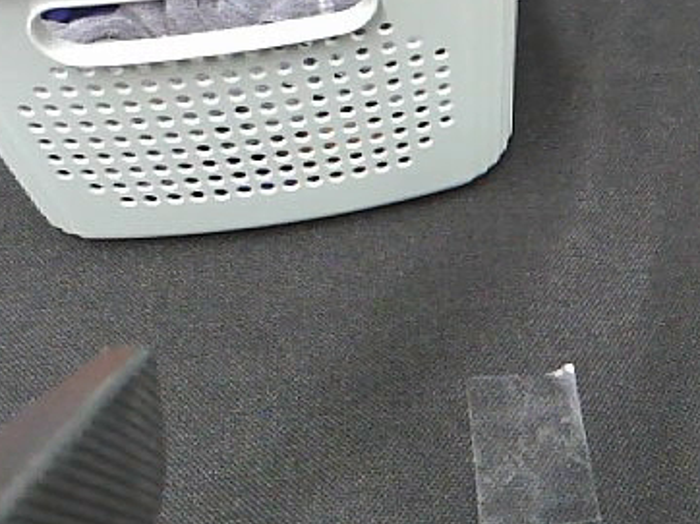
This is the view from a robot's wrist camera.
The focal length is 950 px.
Measured from the camera, the spot at <66, 173> is 411 mm away.
Measured from the camera, the grey perforated basket near <302, 111> is 382 mm away.
Measured from the camera, the spot at <312, 225> is 447 mm away.
